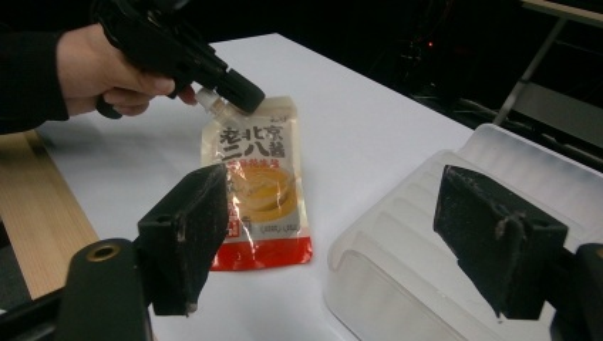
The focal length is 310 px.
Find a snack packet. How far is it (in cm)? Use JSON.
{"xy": [249, 142], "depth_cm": 29.5}
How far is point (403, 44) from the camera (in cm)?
170.4
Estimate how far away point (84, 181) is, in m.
0.30
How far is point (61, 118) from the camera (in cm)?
27.1
